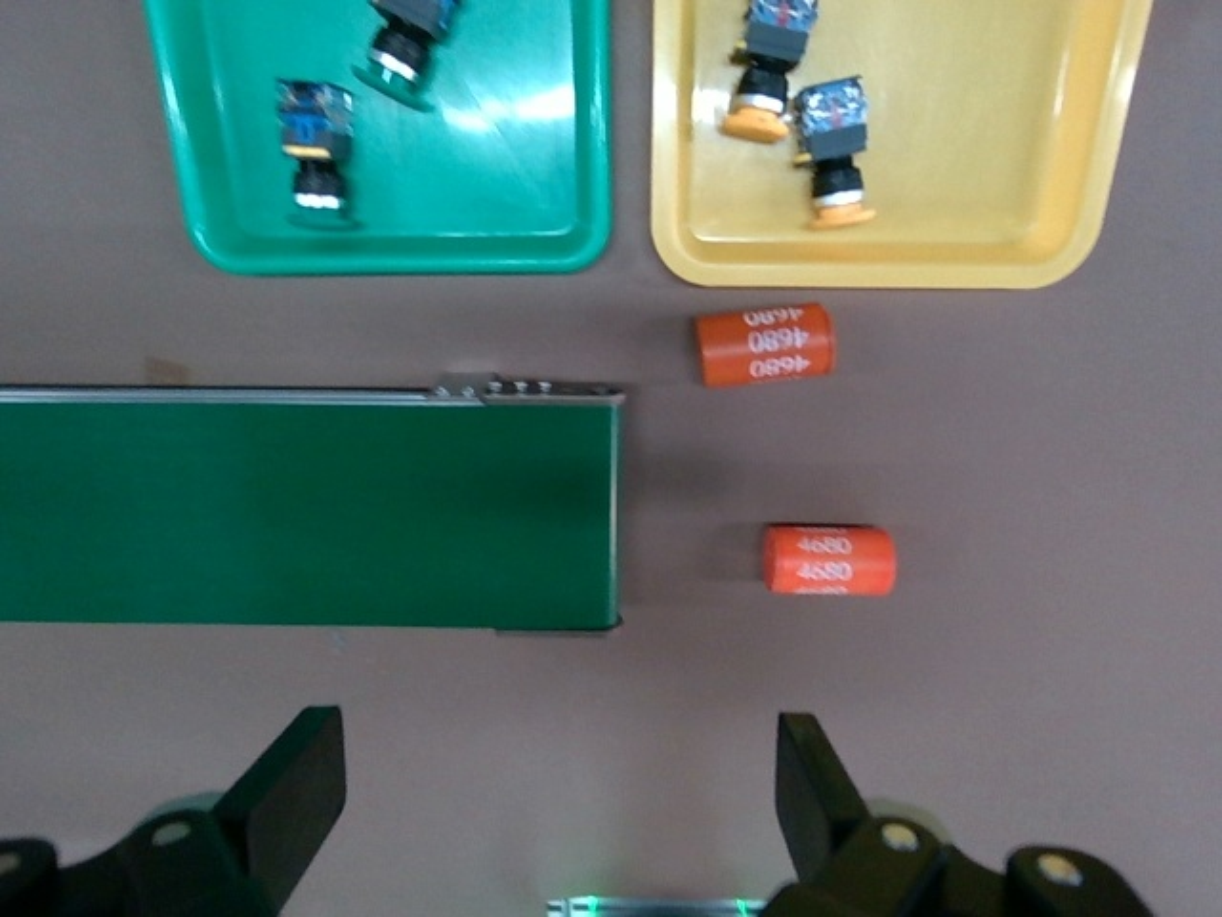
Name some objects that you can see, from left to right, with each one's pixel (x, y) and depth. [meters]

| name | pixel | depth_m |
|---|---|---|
| green plastic tray | [249, 507] | 0.448 |
| small blue black motor | [316, 121] | 0.410 |
| green plastic tray | [508, 167] | 0.449 |
| orange cylinder | [766, 344] | 0.448 |
| orange cylinder | [797, 558] | 0.497 |
| yellow plastic tray | [995, 127] | 0.439 |

